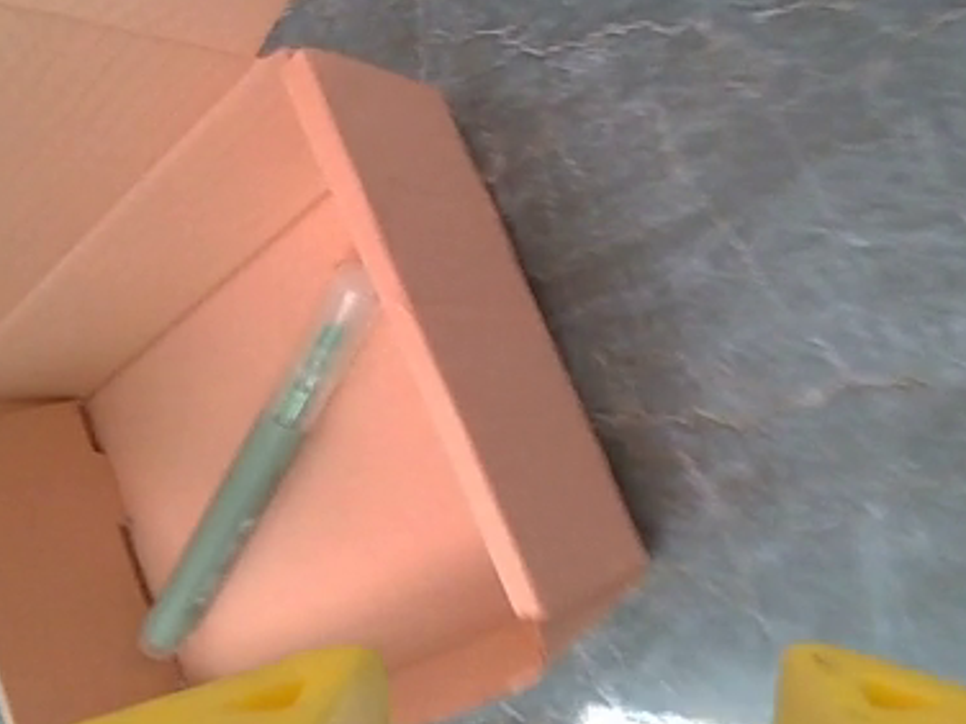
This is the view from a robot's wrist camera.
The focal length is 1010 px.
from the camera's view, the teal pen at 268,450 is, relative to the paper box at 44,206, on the right.
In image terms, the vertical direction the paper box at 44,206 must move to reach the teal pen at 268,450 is down.
